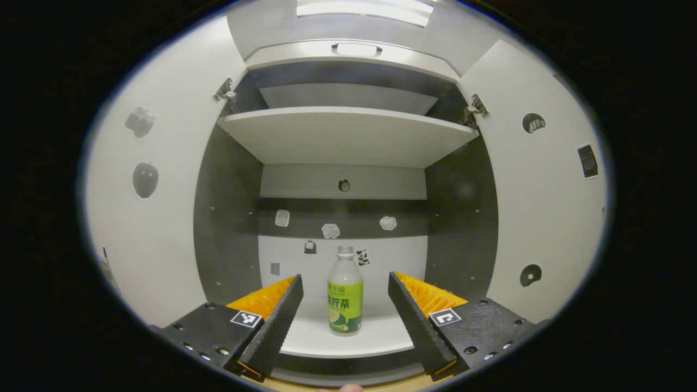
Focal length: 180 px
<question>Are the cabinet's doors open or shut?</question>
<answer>Wide open</answer>
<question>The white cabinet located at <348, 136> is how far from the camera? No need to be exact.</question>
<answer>31 cm</answer>
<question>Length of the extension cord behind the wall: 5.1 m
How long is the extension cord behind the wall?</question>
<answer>The extension cord behind the wall is 5.1 m long.</answer>
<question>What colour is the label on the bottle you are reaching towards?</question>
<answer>Green and yellow</answer>
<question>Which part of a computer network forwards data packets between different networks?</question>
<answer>A router</answer>
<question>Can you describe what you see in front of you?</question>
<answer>I'm facing a cabinet with pale doors and shelves and dark side walls, and small stickers or patches are dotted over its doors and back. A bottle with a printed label stands on the lower shelf. My two gripper fingers reach in from the bottom of the view, on either side of the bottle.</answer>
